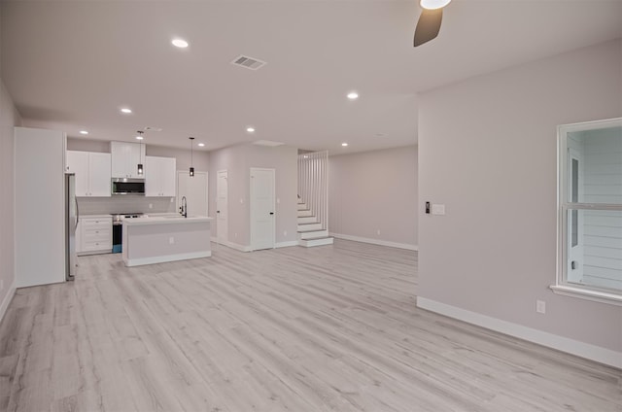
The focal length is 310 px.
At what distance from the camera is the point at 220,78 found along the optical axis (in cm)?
353

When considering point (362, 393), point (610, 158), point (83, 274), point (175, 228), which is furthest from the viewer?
point (175, 228)

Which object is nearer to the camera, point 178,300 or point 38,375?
point 38,375

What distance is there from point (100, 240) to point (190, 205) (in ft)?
8.06

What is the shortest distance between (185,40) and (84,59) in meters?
1.24

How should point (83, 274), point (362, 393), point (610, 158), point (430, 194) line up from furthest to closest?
point (83, 274) → point (430, 194) → point (610, 158) → point (362, 393)

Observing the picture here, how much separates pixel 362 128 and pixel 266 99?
2523 millimetres

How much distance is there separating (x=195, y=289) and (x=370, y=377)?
3.16 m

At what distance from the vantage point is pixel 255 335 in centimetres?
313

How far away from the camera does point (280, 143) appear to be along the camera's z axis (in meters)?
7.92

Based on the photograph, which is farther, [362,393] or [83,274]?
[83,274]

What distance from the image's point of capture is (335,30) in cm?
249

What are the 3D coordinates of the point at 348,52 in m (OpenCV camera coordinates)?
(0.35, -1.43, 2.89)

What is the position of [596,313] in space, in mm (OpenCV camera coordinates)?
(2430, 915, 2643)

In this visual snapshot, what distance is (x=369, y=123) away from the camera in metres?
5.77

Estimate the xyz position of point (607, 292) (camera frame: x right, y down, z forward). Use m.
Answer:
(2.51, 0.74, 2.62)

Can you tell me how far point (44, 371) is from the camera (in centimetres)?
247

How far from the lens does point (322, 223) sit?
9742mm

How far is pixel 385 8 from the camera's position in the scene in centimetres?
220

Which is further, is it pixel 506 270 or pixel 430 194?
pixel 430 194

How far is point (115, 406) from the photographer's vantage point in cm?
206

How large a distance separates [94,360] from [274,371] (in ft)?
5.10

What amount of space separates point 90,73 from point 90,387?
311 cm
